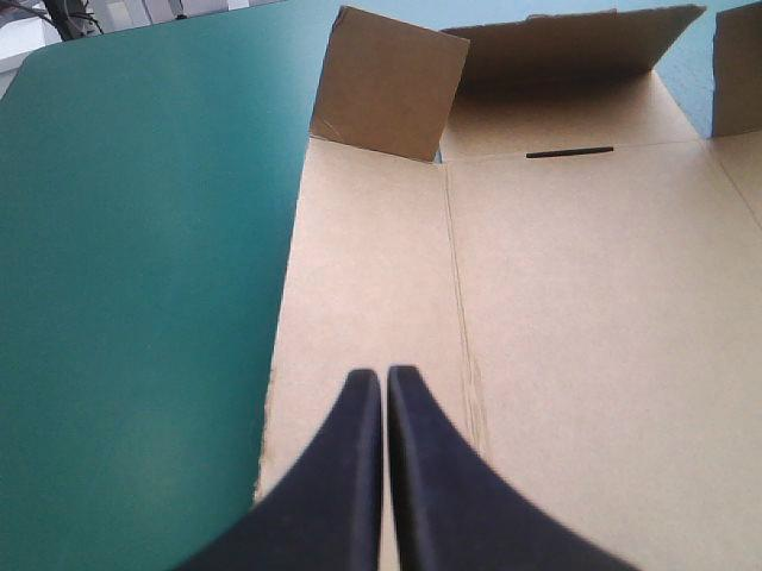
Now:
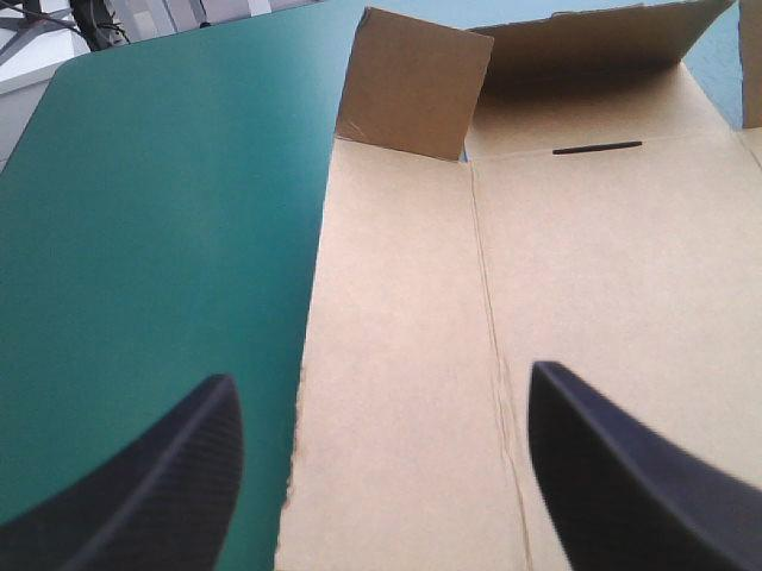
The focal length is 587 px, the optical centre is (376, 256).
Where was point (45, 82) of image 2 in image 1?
[13, 72]
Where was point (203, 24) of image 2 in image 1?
[179, 16]
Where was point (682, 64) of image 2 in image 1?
[654, 72]
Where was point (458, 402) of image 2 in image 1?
hidden
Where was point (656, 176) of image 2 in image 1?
[627, 182]
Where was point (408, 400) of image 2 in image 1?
hidden
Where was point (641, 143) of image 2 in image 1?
[612, 149]
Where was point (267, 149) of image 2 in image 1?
[241, 145]
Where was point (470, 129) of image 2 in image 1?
[446, 130]
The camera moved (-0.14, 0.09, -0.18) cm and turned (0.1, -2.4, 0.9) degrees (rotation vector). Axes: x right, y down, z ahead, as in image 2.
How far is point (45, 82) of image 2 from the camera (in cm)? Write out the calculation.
Match in image 1: (13, 72)
Lens distortion: small
Corrected for the turn = (13, 72) rotated by (-0.1, 2.4, -0.9) degrees = (44, 83)
Parallax in x = 44 − 45 = -1 px, too small to triangulate
Depth ≈ 115.8 cm
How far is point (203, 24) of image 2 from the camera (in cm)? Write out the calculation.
Match in image 1: (179, 16)
Lens distortion: small
Corrected for the turn = (179, 16) rotated by (-0.1, 2.4, -0.9) degrees = (202, 23)
Parallax in x = 202 − 203 = -1 px, too small to triangulate
Depth ≈ 251.1 cm
